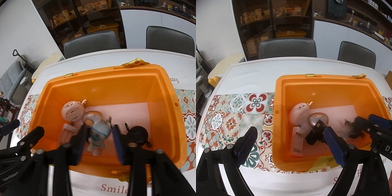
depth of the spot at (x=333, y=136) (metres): 0.088
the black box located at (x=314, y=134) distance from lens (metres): 0.225
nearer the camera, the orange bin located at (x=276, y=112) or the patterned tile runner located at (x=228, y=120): orange bin
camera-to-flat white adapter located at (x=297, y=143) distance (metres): 0.209
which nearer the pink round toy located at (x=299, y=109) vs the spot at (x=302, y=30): pink round toy located at (x=299, y=109)
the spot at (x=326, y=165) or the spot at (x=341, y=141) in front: spot at (x=341, y=141)
